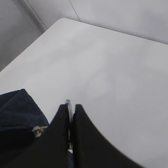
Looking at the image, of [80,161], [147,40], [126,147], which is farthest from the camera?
[147,40]

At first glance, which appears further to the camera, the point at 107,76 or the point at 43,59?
the point at 43,59

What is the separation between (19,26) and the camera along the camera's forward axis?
863mm

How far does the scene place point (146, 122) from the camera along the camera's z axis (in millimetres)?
335

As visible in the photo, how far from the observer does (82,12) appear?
57.9cm

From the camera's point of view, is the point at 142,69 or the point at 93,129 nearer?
the point at 93,129

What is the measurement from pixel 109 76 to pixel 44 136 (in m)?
0.366

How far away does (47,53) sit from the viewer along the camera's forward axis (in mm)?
624

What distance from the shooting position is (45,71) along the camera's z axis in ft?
1.856

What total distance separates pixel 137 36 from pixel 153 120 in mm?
234

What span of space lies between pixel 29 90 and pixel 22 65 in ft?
0.486

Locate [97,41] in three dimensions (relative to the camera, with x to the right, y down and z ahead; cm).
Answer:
(3.8, -12.2, 53.7)

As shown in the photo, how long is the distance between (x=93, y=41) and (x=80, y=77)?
0.431 feet

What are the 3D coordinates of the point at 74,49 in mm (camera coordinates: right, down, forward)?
(-30, -108, 569)

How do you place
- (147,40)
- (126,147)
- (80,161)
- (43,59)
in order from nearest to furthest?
(80,161) → (126,147) → (147,40) → (43,59)

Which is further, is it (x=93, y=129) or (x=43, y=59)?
(x=43, y=59)

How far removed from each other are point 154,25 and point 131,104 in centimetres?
17.9

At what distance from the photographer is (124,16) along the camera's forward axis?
455mm

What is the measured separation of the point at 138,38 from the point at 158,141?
0.259 m

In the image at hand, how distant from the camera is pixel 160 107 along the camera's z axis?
1.115 ft

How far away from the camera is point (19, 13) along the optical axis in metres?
0.844

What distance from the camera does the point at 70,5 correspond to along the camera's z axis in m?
0.604

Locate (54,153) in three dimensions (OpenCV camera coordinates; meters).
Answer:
(-0.011, 0.025, 0.069)
